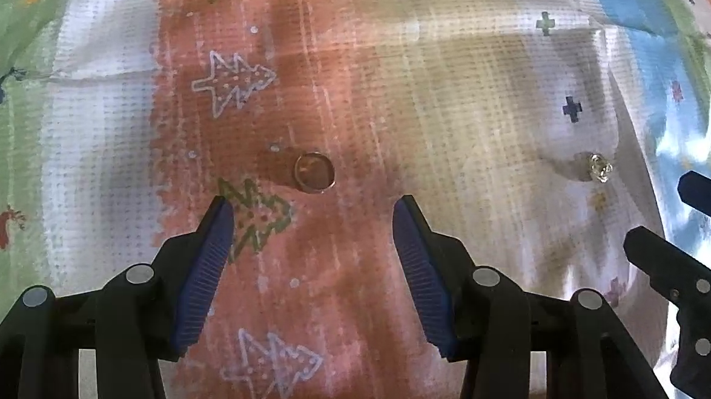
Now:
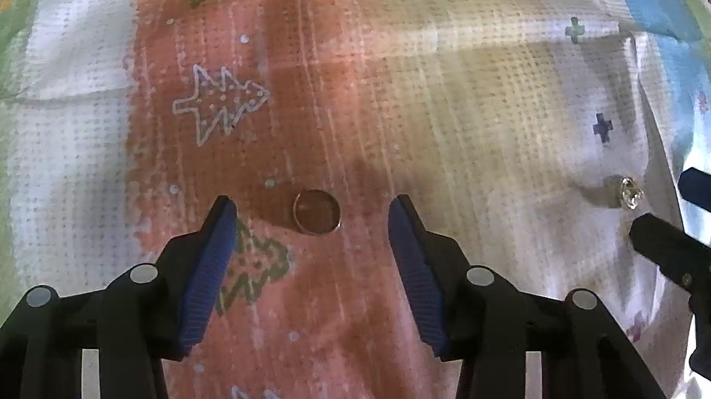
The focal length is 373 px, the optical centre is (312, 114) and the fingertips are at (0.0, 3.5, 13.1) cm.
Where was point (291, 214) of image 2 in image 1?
[293, 175]
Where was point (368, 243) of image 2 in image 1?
[359, 201]
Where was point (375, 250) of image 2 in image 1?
[365, 207]
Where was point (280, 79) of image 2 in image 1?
[284, 63]
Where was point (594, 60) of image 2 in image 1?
[564, 49]
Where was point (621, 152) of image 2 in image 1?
[590, 131]
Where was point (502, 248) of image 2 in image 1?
[478, 209]
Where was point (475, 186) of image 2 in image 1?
[452, 154]
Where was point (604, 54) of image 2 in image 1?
[573, 44]
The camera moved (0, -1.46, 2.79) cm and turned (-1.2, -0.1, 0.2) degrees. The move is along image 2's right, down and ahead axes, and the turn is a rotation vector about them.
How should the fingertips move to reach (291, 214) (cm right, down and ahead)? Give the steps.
Match in image 1: (293, 175)
Lens distortion: small
Without the rotation = (293, 175) rotated by (1.2, 0.1, -0.2) degrees = (294, 167)
Parallax in y = 167 - 214 = -47 px
Pixels from centre = 167 - 114 = 53 px
Depth = (focal length * move down - pixels from centre * move ahead) / parallax = (373 * (-1.46) - 53 * 2.79) / (-47) = (-544.58 - 147.87) / (-47) = -692.45 / (-47) = 14.7 cm
Right of the camera: about -0.8 cm
Down from the camera: about 4.1 cm
From the fingertips = (right, down, depth) - fingertips = (-0.8, 4.1, 14.7) - (0.0, 3.5, 13.1) = (-0.8, 0.6, 1.6) cm
Between the fingers? maybe
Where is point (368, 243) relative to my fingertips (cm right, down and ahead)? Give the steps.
Match in image 1: (359, 201)
Lens distortion: too large to triangulate
Estimated depth: about 13.8 cm
Right of the camera: about 2.2 cm
Down from the camera: about 5.0 cm
From the fingertips = (right, down, depth) - fingertips = (2.2, 5.0, 13.8) - (0.0, 3.5, 13.1) = (2.2, 1.5, 0.7) cm
Between the fingers? maybe
